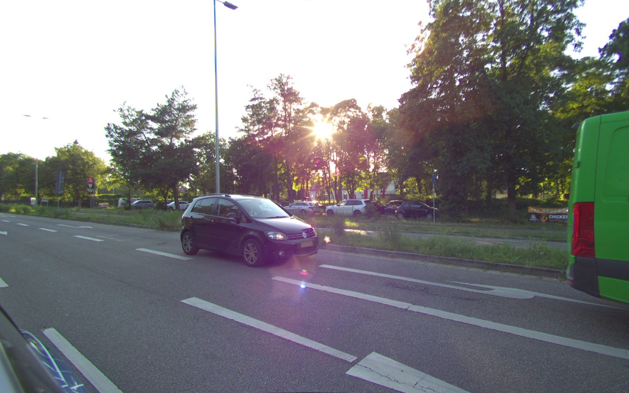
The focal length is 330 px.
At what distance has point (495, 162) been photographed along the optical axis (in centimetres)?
2137

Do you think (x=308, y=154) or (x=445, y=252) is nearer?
(x=445, y=252)

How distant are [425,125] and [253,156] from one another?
41.5 metres

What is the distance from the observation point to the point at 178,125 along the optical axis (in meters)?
37.9

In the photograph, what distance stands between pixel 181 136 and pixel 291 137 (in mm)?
14616

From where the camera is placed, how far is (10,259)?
8525mm

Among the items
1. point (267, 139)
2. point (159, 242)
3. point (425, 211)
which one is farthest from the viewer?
point (267, 139)

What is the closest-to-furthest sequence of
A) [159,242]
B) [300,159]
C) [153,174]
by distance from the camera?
[159,242] → [153,174] → [300,159]

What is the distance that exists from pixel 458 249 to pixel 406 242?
1.38 m

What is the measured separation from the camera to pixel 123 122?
40255 millimetres

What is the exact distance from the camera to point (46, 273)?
678cm

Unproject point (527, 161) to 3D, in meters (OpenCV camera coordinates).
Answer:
(12.88, -1.91, 19.31)

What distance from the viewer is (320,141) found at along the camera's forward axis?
151 feet

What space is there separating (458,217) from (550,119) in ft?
27.9

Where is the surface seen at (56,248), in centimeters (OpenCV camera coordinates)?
(-802, 163, 1038)

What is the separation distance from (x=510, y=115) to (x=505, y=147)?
6.57 feet

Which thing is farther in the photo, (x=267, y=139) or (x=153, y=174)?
(x=267, y=139)

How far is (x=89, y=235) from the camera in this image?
14334 mm

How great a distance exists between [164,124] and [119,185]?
20444mm

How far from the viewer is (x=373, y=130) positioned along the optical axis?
47.7m

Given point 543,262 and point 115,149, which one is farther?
point 115,149

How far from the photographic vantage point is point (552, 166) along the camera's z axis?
65.9 feet

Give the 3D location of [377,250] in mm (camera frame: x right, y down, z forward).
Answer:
(1725, 1354, 8326)
